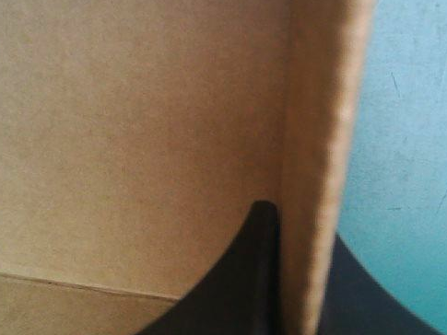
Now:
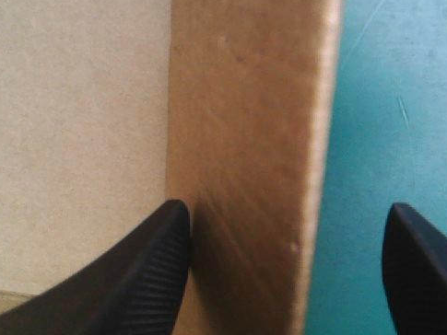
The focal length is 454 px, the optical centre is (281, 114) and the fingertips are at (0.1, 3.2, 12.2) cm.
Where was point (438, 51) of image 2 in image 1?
[419, 39]
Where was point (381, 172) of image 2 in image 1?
[381, 131]
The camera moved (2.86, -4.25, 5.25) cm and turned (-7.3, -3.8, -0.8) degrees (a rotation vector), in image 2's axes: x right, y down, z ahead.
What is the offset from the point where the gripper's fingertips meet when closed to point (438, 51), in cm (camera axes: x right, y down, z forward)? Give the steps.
Same point in image 1: (419, 39)
Lens distortion: small
Corrected for the turn = (419, 39) rotated by (7.3, 3.8, 0.8) degrees = (459, -22)
Disparity in y = -22 - 51 = -73 px
Pixels from centre = -22 - 114 = -136 px
Depth = (focal length * move down - pixels from centre * move ahead) / disparity = (454 * (-4.25) - (-136) * 5.25) / (-73) = (-1929.5 - (-714)) / (-73) = -1215.5 / (-73) = 16.7 cm
Right of the camera = (x - centre x) * depth / focal length = (438 - 281) * 16.7 / 454 = 5.8 cm
Down from the camera = (y - centre y) * depth / focal length = (51 - 114) * 16.7 / 454 = -2.3 cm
From the fingertips = (right, down, depth) - fingertips = (5.8, -2.3, 16.7) - (0.1, 3.2, 12.2) = (5.7, -5.5, 4.5) cm
Would the fingertips close on that exact spot? no
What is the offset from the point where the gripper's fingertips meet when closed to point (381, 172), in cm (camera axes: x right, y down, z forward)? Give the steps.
Same point in image 1: (381, 131)
Lens distortion: small
Corrected for the turn = (381, 131) rotated by (7.3, 3.8, 0.8) degrees = (414, 74)
Disparity in y = 74 - 172 = -98 px
Pixels from centre = 74 - 114 = -40 px
Depth = (focal length * move down - pixels from centre * move ahead) / disparity = (454 * (-4.25) - (-40) * 5.25) / (-98) = (-1929.5 - (-210)) / (-98) = -1719.5 / (-98) = 17.5 cm
Right of the camera = (x - centre x) * depth / focal length = (381 - 281) * 17.5 / 454 = 3.9 cm
Down from the camera = (y - centre y) * depth / focal length = (172 - 114) * 17.5 / 454 = 2.2 cm
From the fingertips = (right, down, depth) - fingertips = (3.9, 2.2, 17.5) - (0.1, 3.2, 12.2) = (3.8, -1.0, 5.3) cm
Would the fingertips close on that exact spot? no
